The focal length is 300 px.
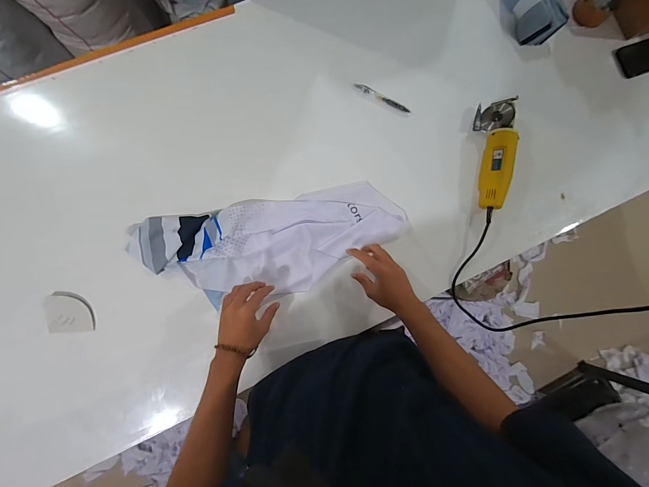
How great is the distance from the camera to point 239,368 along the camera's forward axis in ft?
1.58

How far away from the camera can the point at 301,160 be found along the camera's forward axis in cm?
69.6

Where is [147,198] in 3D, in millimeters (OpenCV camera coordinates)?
(-415, -106, 699)

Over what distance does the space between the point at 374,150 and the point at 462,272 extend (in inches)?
13.21

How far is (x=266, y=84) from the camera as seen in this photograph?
72.2 cm

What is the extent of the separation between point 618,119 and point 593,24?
0.812ft

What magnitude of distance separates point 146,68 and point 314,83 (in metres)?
0.37

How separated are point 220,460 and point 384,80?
2.653 feet

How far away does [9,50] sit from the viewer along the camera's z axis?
96.8 centimetres

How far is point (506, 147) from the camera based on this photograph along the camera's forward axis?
0.62 metres

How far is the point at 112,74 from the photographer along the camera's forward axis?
0.64 metres

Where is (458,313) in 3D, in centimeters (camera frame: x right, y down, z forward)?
(60.1, 31.3, 133.8)

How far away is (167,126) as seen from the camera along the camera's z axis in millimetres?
686

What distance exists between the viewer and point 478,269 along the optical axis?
655 millimetres

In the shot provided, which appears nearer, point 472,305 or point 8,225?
point 8,225

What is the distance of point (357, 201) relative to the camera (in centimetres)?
65.2

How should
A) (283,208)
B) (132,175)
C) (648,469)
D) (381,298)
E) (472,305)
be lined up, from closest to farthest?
(381,298)
(283,208)
(132,175)
(648,469)
(472,305)

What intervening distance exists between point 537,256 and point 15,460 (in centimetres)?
189.5

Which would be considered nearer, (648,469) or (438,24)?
(438,24)

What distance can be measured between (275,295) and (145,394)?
1.079ft

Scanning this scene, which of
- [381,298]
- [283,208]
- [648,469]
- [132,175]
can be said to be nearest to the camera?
[381,298]

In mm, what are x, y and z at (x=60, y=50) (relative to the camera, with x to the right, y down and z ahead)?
(-973, -710, 1097)

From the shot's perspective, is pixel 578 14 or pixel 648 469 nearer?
pixel 578 14
